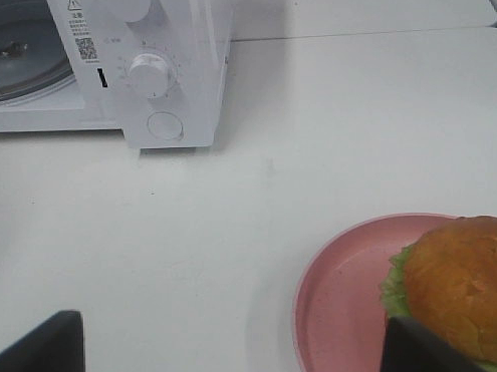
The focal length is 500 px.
The pink plate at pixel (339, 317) lies roughly 282 mm from the fingertips.
The distance separating the burger from the fingertips is 194 mm.
